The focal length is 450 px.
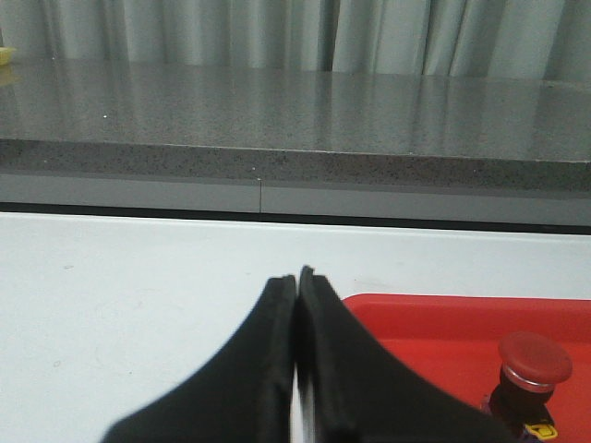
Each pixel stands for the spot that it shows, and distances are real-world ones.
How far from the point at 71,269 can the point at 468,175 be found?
450 mm

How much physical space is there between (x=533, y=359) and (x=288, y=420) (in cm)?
22.9

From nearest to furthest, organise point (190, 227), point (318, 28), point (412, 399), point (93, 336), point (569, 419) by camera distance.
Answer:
point (412, 399)
point (569, 419)
point (93, 336)
point (190, 227)
point (318, 28)

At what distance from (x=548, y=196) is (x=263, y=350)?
565mm

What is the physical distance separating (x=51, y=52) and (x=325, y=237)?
3.071 ft

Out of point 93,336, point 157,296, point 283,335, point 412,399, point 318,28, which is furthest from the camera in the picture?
point 318,28

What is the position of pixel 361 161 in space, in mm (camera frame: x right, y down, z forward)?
(77, -47, 533)

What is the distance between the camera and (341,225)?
57.1 centimetres

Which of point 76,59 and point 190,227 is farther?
point 76,59

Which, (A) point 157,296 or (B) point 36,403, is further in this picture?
(A) point 157,296

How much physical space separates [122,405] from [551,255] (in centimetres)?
46.1

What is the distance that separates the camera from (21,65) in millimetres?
970

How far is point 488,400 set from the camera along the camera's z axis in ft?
0.971

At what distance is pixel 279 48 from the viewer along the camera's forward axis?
1.066 metres

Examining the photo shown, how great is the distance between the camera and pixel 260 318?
0.097 m

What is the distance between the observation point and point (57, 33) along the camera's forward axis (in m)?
1.078

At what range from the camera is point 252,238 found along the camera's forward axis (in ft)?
1.754

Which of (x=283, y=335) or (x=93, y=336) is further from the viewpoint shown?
(x=93, y=336)

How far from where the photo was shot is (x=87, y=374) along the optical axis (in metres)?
0.340

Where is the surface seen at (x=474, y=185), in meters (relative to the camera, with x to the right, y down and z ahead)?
(0.213, -0.018, 0.545)

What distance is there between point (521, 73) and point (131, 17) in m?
0.913

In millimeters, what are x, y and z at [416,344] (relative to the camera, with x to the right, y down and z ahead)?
(100, 120, 381)

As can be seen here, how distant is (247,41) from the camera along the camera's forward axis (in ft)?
3.432
